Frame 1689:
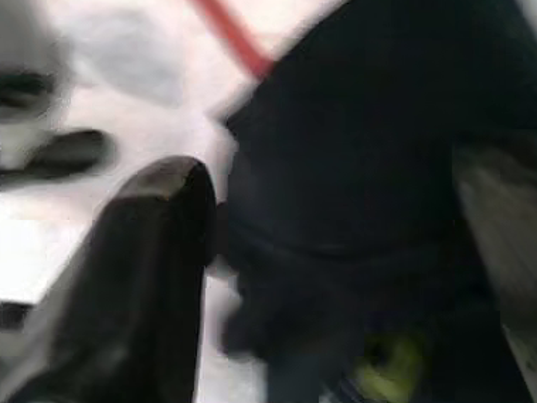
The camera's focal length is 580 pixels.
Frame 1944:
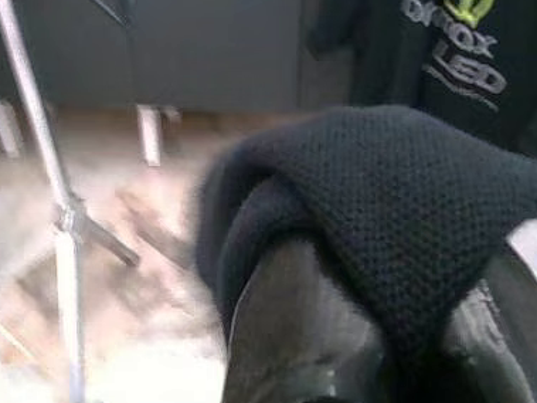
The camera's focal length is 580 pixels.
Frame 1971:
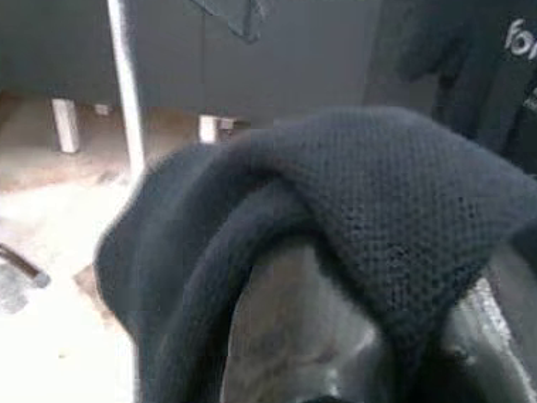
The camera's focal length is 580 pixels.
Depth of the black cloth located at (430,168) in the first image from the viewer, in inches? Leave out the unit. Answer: 4.0
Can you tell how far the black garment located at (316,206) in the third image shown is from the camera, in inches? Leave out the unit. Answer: 2.5
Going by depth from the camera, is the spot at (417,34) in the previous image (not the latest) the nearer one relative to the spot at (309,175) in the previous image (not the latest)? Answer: Nope.
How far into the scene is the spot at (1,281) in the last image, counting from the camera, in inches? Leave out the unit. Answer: 46.2
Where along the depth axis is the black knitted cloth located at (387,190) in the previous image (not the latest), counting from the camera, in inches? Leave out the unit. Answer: 2.5
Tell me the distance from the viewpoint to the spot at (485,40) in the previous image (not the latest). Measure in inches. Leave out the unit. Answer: 27.9
